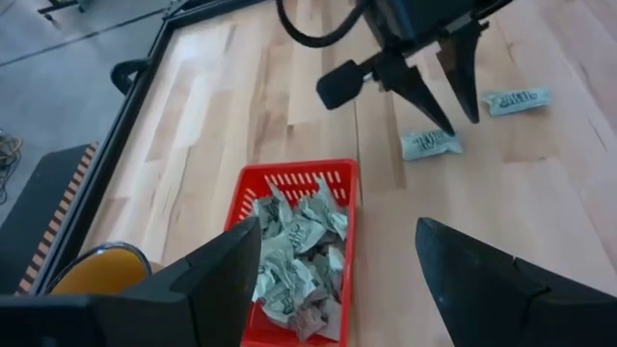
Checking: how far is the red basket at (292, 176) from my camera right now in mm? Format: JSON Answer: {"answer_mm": 293}
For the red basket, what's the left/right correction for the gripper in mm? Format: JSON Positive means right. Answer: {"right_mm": -28}
